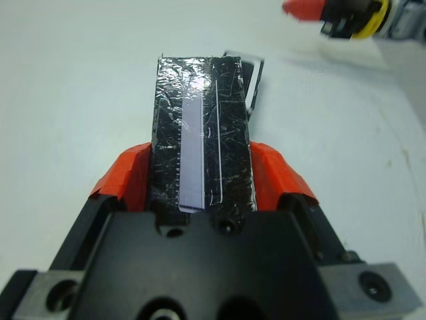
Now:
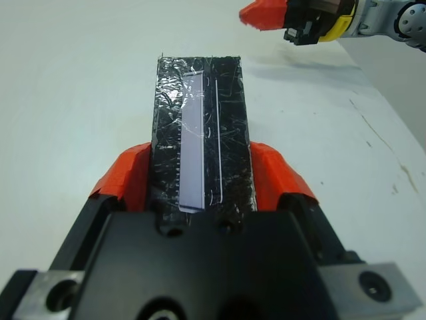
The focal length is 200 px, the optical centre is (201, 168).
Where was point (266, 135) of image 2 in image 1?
[286, 110]
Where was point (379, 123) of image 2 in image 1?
[395, 118]
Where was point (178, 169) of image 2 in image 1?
moved
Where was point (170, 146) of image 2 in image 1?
moved
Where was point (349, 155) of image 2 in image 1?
[356, 135]
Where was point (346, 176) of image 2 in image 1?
[348, 148]
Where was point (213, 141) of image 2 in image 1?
moved
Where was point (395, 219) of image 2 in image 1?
[382, 185]
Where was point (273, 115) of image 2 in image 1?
[297, 96]
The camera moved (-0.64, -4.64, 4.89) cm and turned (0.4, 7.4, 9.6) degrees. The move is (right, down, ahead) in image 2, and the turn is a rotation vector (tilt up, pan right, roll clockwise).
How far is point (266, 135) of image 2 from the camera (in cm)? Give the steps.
Match in image 1: (286, 110)
Lens distortion: small
Corrected for the turn = (286, 110) rotated by (-0.4, -7.4, -9.6) degrees = (247, 103)
Disparity in y = 103 − 135 = -32 px
Pixels from centre = 103 − 168 = -65 px
Depth = (focal length × move down − pixels from centre × move ahead) / disparity = (200 × (-4.64) − (-65) × 4.89) / (-32) = (-928 − (-317.85)) / (-32) = -610.15 / (-32) = 19.1 cm
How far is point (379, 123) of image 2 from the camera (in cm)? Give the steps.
Match in image 1: (395, 118)
Lens distortion: small
Corrected for the turn = (395, 118) rotated by (-0.4, -7.4, -9.6) degrees = (341, 98)
Disparity in x = 341 − 379 = -38 px
Pixels from centre = 341 − 201 = 140 px
Depth = (focal length × move right − pixels from centre × move ahead) / disparity = (200 × (-0.64) − 140 × 4.89) / (-38) = (-128 − 684.6) / (-38) = -812.6 / (-38) = 21.4 cm
